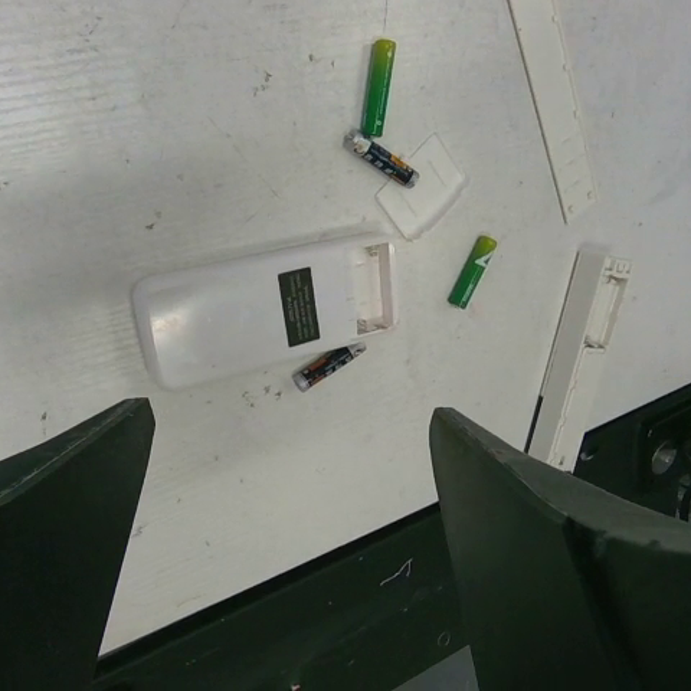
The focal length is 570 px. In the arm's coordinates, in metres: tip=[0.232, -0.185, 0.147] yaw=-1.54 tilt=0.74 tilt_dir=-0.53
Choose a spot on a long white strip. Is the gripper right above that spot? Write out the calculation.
Long white strip: at (543, 72)
Spot straight below the gripper: (184, 324)
Error right in the picture ~ 0.209 m
Error up in the picture ~ 0.123 m
Picture right, in the arm's axes = (cos(yaw), sin(yaw)) = (cos(-1.54), sin(-1.54)) = (0.031, -1.000)
Picture up, in the arm's axes = (-sin(yaw), cos(yaw)) = (1.000, 0.031)
Move = error right * picture right + error up * picture up = 0.209 * (0.031, -1.000) + 0.123 * (1.000, 0.031) = (0.129, -0.205) m
Target = tip + move = (0.232, -0.185) + (0.129, -0.205) = (0.361, -0.390) m
Length of the move = sqrt(0.129**2 + (-0.205)**2) = 0.242 m
Lined up (within 0.02 m)? 0.242 >= 0.02, so no
